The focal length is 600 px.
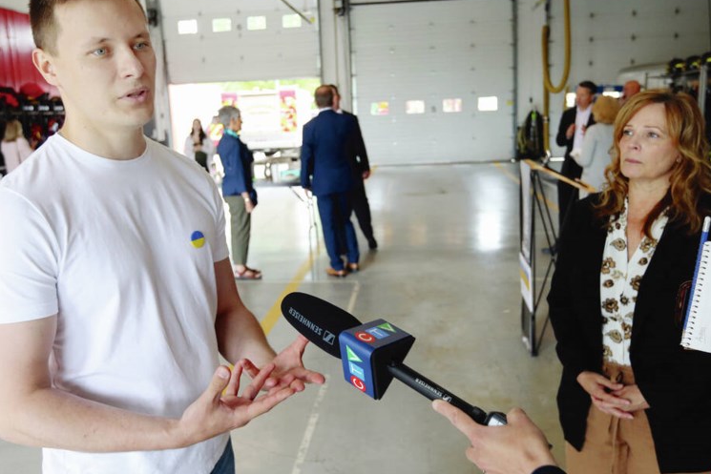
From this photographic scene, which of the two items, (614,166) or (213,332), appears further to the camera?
(614,166)

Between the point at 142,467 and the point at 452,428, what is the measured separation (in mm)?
2689

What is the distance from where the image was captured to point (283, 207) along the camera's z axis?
11943 millimetres

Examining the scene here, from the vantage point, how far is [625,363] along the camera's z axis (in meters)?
2.18

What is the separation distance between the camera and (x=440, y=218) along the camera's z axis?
10.1 m

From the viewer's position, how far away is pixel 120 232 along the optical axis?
1.34m

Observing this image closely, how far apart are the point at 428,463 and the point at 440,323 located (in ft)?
7.02

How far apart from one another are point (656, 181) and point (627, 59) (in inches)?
668

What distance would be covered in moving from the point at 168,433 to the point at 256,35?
18457 millimetres

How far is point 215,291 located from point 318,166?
206 inches

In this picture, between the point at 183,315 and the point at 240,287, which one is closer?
the point at 183,315

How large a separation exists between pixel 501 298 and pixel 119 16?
5242mm

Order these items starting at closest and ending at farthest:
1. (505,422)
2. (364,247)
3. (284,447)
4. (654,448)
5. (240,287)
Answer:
(505,422) < (654,448) < (284,447) < (240,287) < (364,247)

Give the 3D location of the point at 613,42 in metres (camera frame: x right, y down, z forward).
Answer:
(7.26, -5.49, 16.98)

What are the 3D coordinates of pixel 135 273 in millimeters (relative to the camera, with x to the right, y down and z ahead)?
(-487, 80, 1335)

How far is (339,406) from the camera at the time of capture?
158 inches

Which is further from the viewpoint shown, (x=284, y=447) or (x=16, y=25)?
(x=16, y=25)

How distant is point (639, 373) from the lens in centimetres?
207

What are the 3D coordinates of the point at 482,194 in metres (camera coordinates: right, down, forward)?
(2.60, -0.88, 12.39)

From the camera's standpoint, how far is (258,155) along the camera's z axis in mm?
18150

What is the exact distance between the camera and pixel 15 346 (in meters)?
1.15

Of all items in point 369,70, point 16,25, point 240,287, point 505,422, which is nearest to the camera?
point 505,422

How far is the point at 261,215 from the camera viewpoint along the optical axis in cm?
1130
